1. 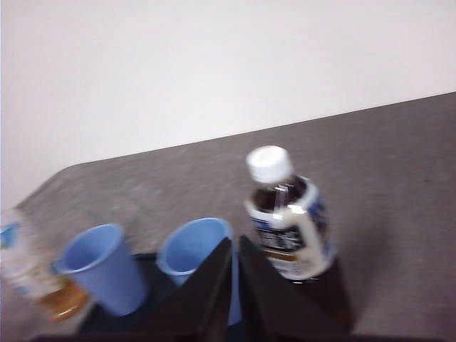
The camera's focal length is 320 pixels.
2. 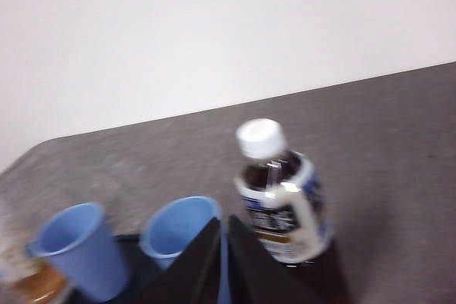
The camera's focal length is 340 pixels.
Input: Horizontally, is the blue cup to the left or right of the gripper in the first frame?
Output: left
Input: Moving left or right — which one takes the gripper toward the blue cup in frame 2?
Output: left
